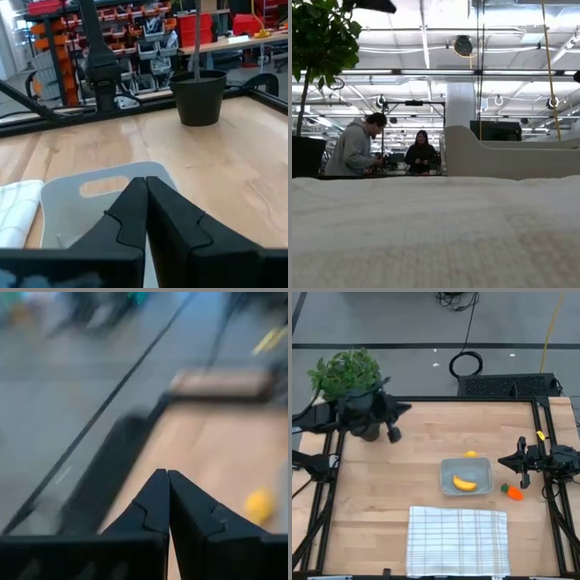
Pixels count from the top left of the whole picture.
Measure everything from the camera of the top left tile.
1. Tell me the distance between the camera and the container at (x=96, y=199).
It's roughly 13.8 inches from the lens.
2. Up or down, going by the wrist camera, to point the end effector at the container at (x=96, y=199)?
Move down in the image.
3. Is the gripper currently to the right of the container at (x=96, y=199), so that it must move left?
Yes
